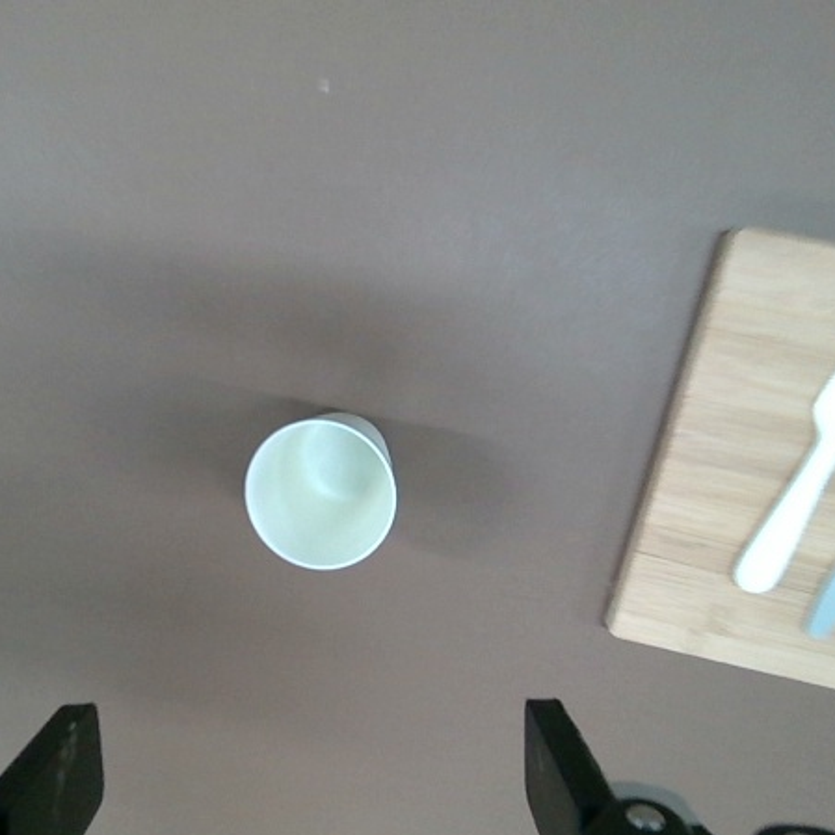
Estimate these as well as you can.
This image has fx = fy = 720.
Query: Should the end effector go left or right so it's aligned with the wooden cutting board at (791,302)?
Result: right
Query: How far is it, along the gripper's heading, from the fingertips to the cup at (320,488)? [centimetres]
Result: roughly 26.6 centimetres
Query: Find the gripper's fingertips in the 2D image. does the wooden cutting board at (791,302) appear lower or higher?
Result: higher
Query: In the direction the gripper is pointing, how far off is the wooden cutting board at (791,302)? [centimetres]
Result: roughly 21.7 centimetres
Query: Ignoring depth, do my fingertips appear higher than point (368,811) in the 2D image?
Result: yes
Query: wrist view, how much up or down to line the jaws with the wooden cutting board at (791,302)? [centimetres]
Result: up 11.1 centimetres
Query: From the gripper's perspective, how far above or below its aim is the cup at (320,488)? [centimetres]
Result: up 0.6 centimetres
